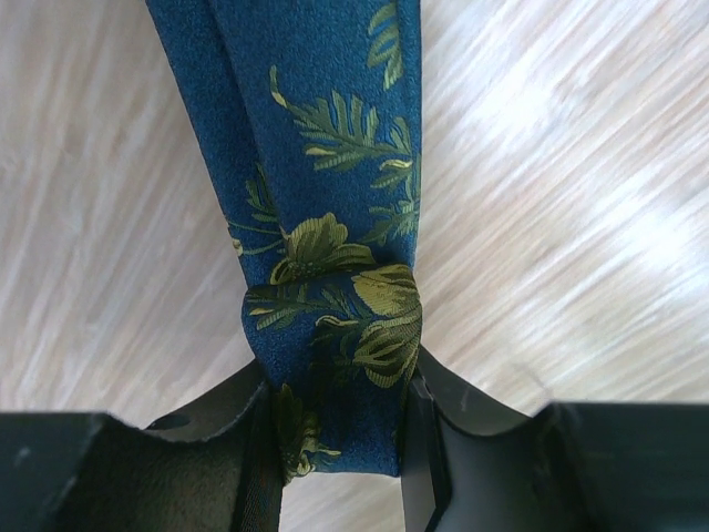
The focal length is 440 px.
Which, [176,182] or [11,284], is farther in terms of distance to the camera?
[11,284]

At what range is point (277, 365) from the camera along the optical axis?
9.8 cm

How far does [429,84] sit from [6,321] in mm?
155

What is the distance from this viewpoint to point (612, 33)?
92 mm

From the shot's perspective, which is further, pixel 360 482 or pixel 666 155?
pixel 360 482

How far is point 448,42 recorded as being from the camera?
0.304 ft

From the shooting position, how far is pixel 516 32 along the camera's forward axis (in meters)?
0.092

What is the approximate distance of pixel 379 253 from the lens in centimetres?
10.4

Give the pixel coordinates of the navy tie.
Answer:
[322,167]

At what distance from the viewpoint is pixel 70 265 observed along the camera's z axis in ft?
0.428

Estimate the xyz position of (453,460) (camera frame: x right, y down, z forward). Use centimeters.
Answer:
(1.4, 2.7, 6.2)

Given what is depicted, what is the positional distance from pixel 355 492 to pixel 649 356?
164 mm

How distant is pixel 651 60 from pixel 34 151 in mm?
147

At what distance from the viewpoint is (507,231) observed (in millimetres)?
126

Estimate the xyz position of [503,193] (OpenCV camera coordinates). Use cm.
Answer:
(4.0, -2.0, 11.8)

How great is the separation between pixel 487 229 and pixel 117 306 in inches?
4.72

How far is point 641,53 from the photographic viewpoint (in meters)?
0.095

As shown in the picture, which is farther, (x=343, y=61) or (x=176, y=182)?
(x=176, y=182)
